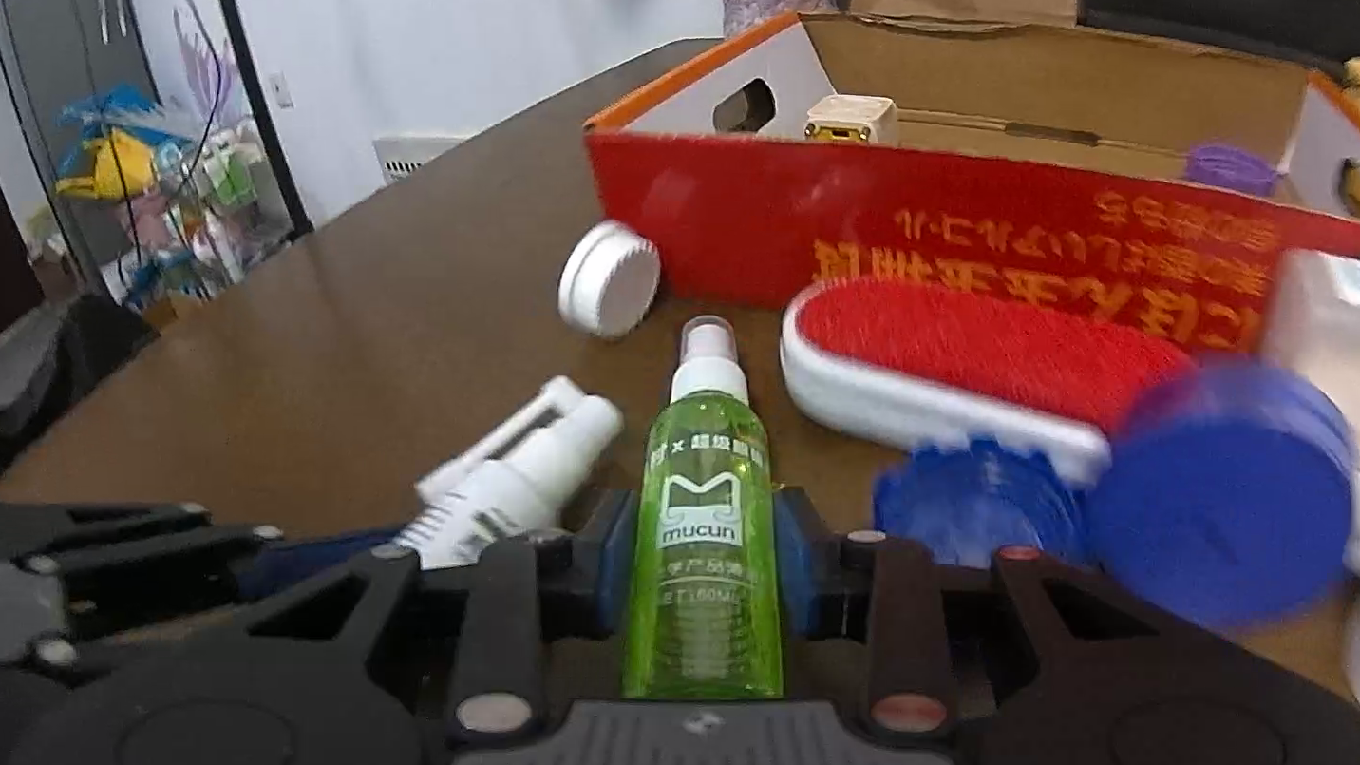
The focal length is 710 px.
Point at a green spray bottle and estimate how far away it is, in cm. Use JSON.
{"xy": [701, 637], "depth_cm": 10.7}
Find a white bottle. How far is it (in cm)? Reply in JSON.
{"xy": [511, 495], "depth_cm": 17.0}
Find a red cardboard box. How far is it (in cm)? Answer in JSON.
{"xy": [1028, 178], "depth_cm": 18.5}
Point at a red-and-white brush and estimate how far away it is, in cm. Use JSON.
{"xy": [891, 363], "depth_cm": 18.8}
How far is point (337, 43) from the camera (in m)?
1.117
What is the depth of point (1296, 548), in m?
0.101
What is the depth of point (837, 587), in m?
0.095
